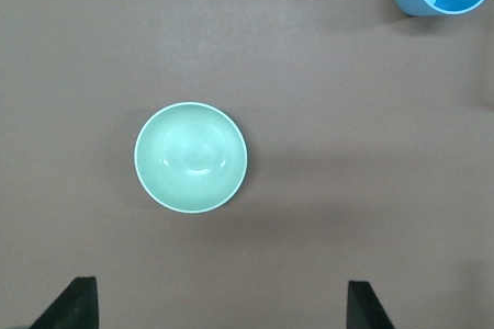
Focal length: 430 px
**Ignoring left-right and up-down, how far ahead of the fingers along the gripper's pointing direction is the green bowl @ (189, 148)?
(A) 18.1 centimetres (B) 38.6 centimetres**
B

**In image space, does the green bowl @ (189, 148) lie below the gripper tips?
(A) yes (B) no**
B

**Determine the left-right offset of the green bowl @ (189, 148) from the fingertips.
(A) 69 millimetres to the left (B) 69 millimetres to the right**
A

